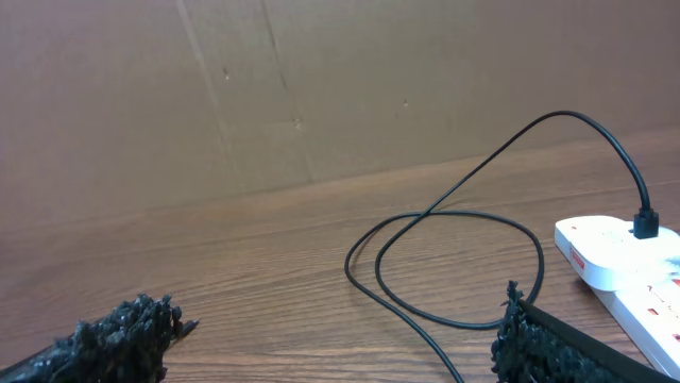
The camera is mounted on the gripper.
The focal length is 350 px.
**Camera distance of the spot at pixel (630, 333)? No need to be exact.**
0.25 m

**how far is it the spot at pixel (17, 306) to the spot at pixel (425, 94)
No need to be exact.**
0.71 m

**Which one's nearer, the spot at pixel (176, 115) or the spot at pixel (17, 306)?**
the spot at pixel (17, 306)

